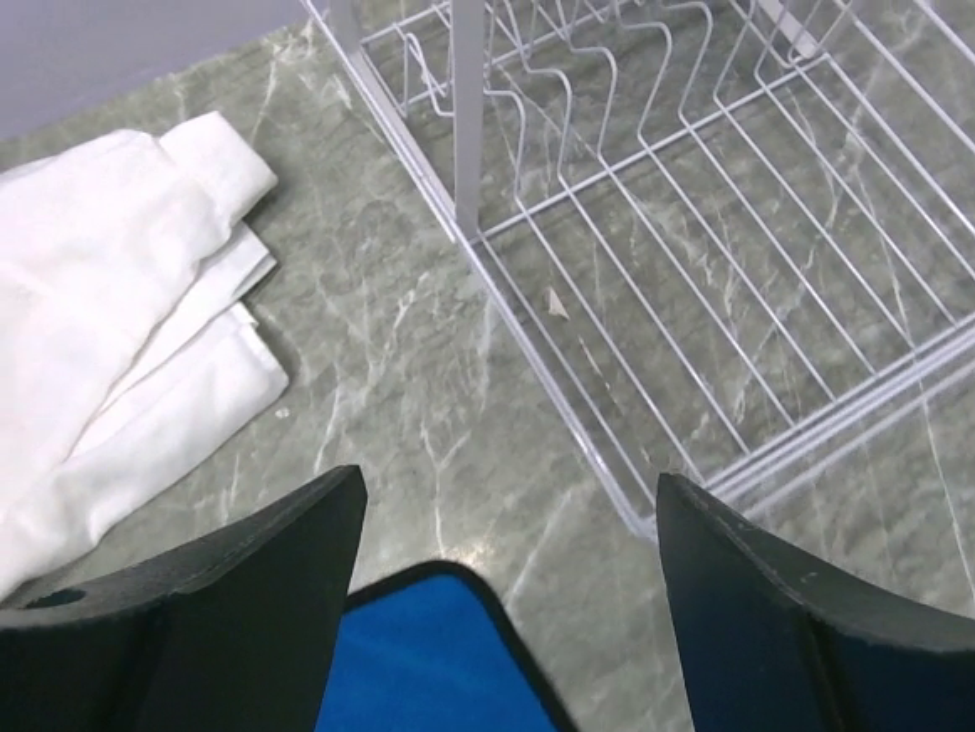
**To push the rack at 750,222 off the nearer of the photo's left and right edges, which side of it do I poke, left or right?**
left

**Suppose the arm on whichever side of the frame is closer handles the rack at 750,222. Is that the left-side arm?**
no

